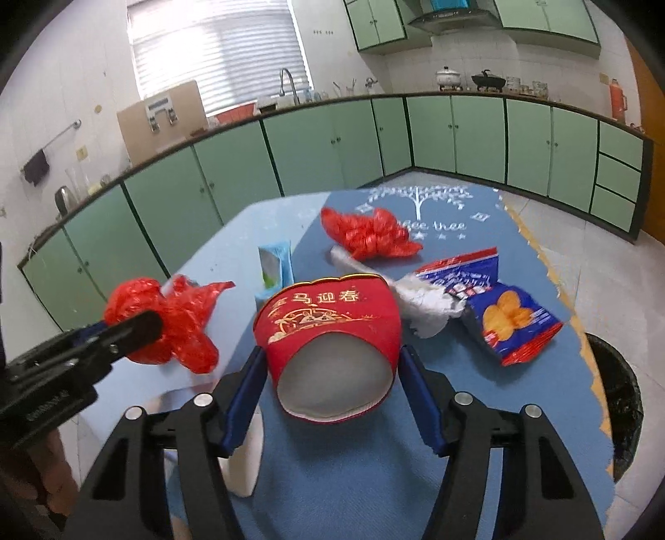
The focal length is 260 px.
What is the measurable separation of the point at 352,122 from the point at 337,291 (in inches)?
74.75

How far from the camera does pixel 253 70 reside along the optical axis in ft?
4.805

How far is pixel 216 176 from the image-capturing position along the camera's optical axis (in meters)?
1.262

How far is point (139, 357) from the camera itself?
0.124m

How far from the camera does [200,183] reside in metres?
1.222

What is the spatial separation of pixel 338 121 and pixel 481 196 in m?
1.543

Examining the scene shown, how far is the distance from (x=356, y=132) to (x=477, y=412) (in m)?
1.999

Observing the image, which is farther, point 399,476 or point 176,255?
point 176,255

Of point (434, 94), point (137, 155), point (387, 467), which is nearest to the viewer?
point (387, 467)

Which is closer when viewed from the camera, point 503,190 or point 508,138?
point 508,138

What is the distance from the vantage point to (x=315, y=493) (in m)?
0.116

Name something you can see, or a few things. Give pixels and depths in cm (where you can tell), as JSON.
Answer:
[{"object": "red paper cup", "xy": [332, 328]}, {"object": "red bag", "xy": [370, 234], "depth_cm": 27.9}]

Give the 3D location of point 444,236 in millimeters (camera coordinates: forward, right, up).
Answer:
(306, 144, 60)

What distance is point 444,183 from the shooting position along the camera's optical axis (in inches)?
73.52

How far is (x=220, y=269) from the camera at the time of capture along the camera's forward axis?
1.177 feet

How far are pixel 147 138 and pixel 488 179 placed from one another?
2.459 meters

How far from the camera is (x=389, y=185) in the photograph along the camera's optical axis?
2.002 metres

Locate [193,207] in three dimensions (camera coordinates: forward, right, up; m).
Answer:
(1.256, -0.793, 0.432)
